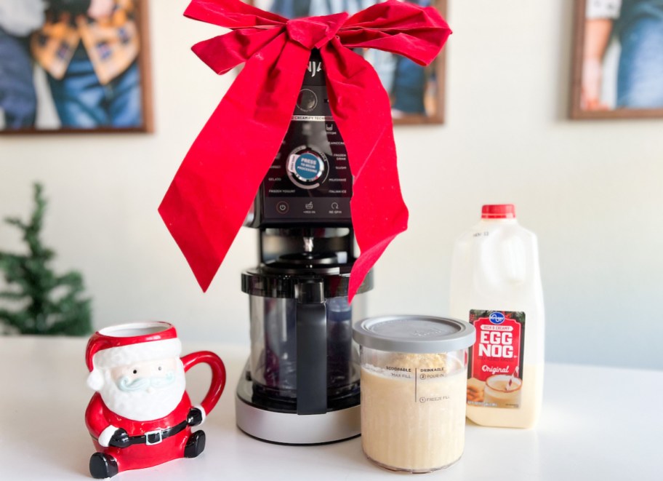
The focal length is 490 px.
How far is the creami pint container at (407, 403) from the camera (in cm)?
49.4
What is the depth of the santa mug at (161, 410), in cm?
49.1
